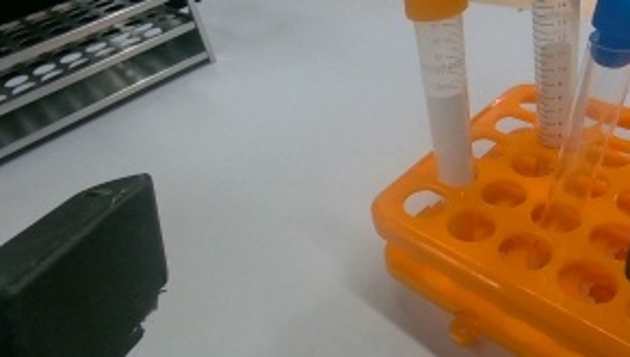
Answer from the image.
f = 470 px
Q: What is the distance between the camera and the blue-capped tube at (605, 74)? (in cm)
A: About 12.8 cm.
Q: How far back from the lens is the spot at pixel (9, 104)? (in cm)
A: About 38.7 cm.
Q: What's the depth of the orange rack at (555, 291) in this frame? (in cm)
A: About 14.2 cm.
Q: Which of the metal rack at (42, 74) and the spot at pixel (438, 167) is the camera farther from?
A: The metal rack at (42, 74).
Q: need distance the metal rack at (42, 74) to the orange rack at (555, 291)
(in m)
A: About 0.429 m.
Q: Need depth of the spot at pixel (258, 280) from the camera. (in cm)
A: About 24.1 cm.
